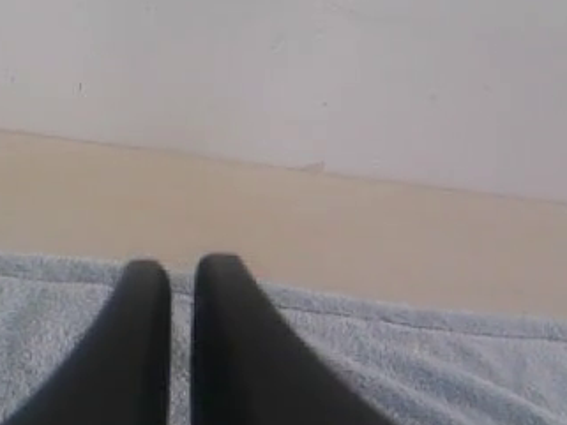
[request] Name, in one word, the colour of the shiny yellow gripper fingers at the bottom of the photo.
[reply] Black
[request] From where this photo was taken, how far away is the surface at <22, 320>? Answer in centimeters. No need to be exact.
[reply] Seen from the camera, the surface at <22, 320> lies at a depth of 48 centimetres.
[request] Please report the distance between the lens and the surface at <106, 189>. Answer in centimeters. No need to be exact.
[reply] The depth of the surface at <106, 189> is 62 centimetres.
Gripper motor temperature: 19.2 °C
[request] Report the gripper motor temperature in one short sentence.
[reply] The gripper motor temperature is 19.2 °C.
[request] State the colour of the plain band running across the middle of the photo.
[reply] Tan or light beige
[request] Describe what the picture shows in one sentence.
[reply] Two dark gripper fingers point toward a grey, fuzzy cloth, with a plain tan band and a pale, lightly marked surface beyond it.
